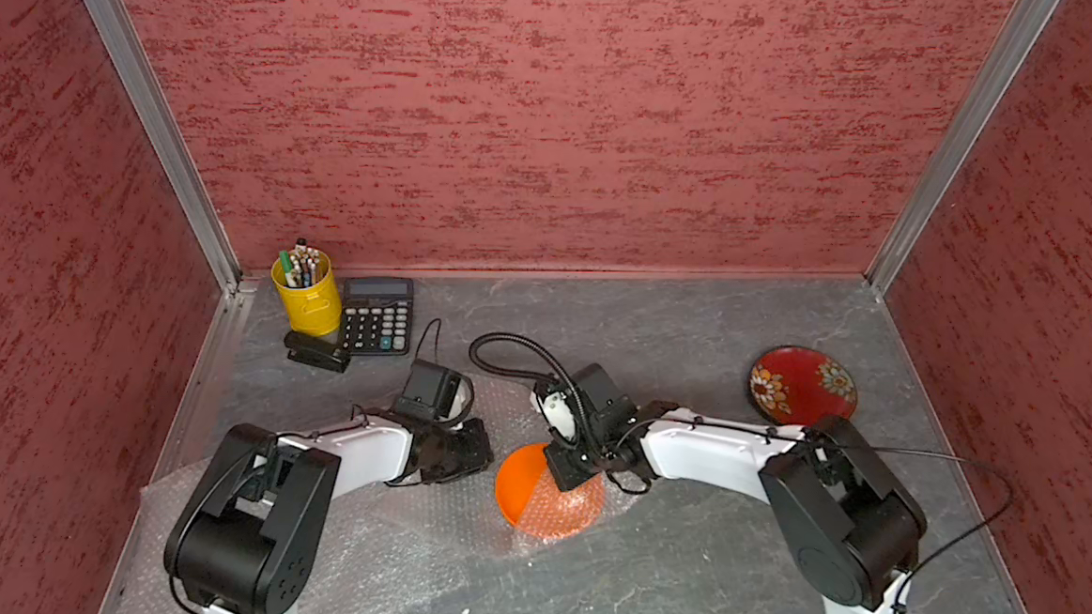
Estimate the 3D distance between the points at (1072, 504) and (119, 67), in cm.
136.3
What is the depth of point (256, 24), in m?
0.911
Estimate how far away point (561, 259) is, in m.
1.247
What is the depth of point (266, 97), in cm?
99.9
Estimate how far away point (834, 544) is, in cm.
51.9
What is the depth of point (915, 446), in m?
1.020
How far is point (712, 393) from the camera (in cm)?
108.0
